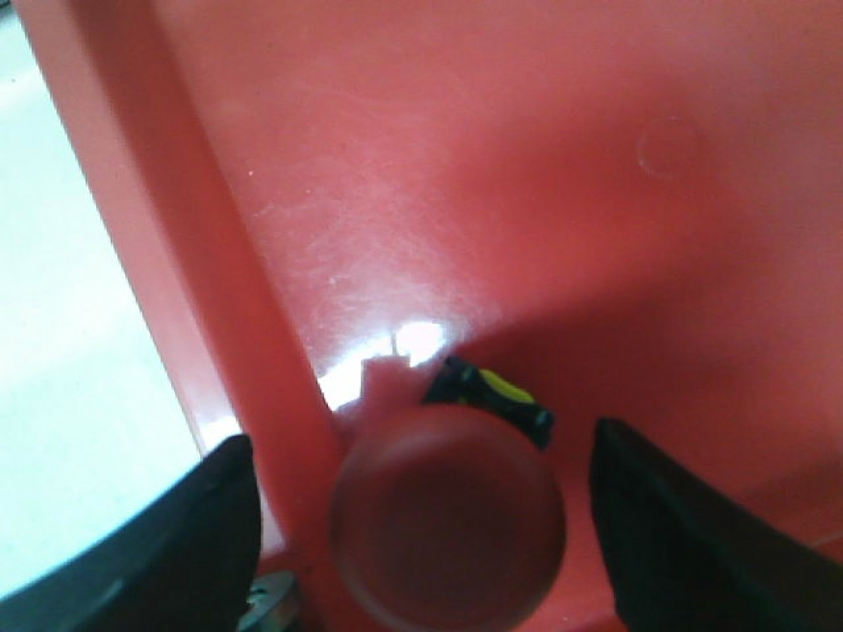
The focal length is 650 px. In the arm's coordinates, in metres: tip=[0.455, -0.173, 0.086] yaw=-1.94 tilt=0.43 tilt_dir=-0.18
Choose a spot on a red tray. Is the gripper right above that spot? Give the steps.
Red tray: pixel (584, 196)
Spot straight below the gripper: (434, 478)
Error right in the picture ~ 0.038 m
Error up in the picture ~ 0.063 m
Picture right, in the arm's axes = (cos(yaw), sin(yaw)) = (cos(-1.94), sin(-1.94)) = (-0.361, -0.933)
Picture up, in the arm's axes = (-sin(yaw), cos(yaw)) = (0.933, -0.361)
Move = error right * picture right + error up * picture up = 0.038 * (-0.361, -0.933) + 0.063 * (0.933, -0.361) = (0.045, -0.058) m
Target = tip + move = (0.455, -0.173) + (0.045, -0.058) = (0.500, -0.231) m
Distance to move = sqrt(0.045**2 + (-0.058)**2) = 0.073 m
Lined up (within 0.02 m)? 0.073 >= 0.02, so no
